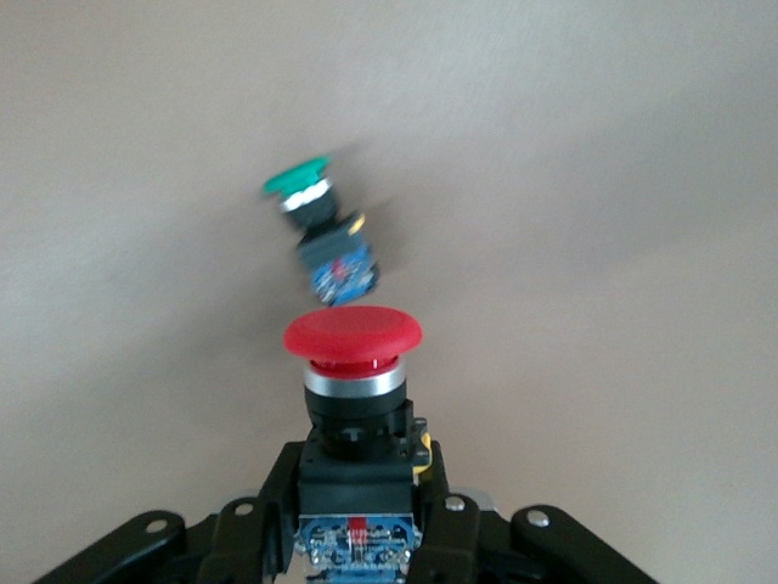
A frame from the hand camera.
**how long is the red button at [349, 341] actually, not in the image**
3.9 centimetres.

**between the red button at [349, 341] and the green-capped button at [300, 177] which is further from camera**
The green-capped button.

